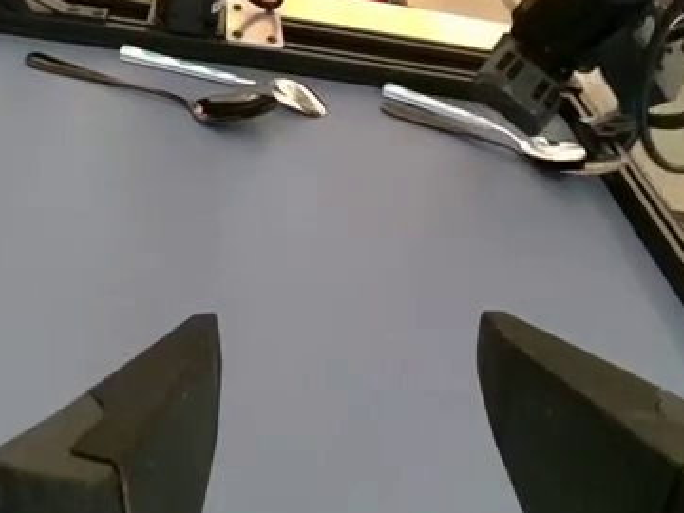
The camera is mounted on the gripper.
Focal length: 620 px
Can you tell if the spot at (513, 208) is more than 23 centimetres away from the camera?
Yes.
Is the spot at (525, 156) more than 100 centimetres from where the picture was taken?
No.
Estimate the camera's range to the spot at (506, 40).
The estimated depth of the spot at (506, 40) from the camera is 45.0 centimetres.
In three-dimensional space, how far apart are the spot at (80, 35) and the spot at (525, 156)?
Measured in 3D, the distance from the spot at (80, 35) to the spot at (525, 156) is 38.3 centimetres.
